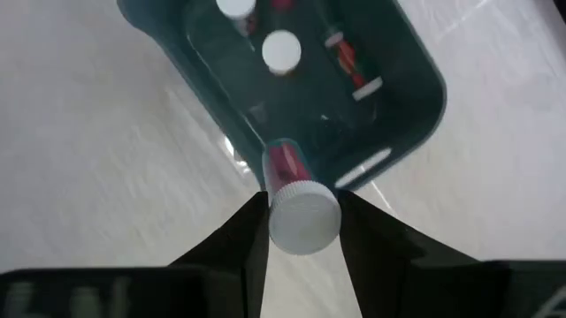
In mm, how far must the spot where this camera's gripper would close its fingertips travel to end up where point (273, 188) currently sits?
17

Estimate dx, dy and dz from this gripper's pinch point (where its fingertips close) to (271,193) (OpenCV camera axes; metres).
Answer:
(-0.014, -0.004, 0.007)

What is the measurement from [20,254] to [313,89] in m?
0.334

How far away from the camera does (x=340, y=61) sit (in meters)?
0.250

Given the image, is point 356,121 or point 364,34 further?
point 356,121

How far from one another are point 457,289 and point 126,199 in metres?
0.295

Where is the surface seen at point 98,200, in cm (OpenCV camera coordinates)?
(-17.8, 4.1, 28.0)

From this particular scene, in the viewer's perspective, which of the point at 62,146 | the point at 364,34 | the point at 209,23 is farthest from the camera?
the point at 62,146

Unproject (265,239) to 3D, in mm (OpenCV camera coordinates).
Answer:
(-5, 25, 88)

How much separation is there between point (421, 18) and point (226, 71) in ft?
0.587

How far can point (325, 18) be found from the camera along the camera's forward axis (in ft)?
0.816

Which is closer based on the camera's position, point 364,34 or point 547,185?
point 364,34

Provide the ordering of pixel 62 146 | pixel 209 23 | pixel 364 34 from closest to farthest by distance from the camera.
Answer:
1. pixel 364 34
2. pixel 209 23
3. pixel 62 146

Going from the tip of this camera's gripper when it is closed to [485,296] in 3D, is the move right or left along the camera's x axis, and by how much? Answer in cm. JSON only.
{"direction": "right", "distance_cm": 1.8}

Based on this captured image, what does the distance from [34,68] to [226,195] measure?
21.3cm

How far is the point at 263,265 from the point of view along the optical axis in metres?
0.085

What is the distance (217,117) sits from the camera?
219 mm

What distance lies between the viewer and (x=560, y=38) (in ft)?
0.827

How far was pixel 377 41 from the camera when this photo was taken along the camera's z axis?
0.707 feet

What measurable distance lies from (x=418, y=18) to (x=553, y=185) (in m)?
0.203

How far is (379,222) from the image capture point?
0.078 m

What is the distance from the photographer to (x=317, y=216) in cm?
9.8

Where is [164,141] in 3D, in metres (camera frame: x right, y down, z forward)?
(-0.110, -0.016, 0.271)

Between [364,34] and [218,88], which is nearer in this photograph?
[364,34]

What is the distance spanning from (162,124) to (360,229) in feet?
0.772

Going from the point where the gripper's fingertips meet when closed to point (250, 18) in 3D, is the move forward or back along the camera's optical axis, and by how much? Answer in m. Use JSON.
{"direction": "forward", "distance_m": 0.102}

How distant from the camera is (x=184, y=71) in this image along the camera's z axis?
212mm
